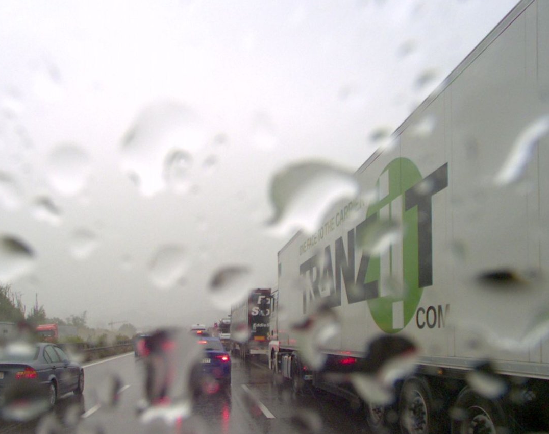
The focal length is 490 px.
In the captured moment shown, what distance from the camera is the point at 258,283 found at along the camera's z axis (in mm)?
26418

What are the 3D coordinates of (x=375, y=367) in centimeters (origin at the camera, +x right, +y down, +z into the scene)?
(137, 202, 679)

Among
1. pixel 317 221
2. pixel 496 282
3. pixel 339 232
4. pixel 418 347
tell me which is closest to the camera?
pixel 496 282

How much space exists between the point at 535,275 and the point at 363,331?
12.3 ft

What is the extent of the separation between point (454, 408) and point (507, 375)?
923mm

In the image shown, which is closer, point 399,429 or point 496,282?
point 496,282

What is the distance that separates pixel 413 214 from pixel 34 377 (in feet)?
23.7

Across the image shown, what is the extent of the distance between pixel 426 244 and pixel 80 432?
5539mm

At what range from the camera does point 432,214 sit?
5631mm

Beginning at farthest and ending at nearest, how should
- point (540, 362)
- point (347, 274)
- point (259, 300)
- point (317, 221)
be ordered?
1. point (259, 300)
2. point (317, 221)
3. point (347, 274)
4. point (540, 362)

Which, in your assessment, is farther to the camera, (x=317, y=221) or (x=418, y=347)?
(x=317, y=221)

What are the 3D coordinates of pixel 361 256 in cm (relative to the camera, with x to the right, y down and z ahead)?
(129, 63, 797)

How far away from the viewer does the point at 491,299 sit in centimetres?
447

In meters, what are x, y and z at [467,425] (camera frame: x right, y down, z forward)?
(1.79, 1.91, 4.65)

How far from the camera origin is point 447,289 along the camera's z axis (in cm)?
514

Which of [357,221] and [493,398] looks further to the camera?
[357,221]

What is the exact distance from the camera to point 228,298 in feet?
86.1

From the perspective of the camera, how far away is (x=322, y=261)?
10095mm

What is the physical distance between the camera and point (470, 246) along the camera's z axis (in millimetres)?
4855

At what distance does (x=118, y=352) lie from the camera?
124 ft

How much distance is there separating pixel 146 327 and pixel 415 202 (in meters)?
32.5

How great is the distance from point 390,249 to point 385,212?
0.49 metres

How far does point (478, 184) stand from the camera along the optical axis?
16.1 ft
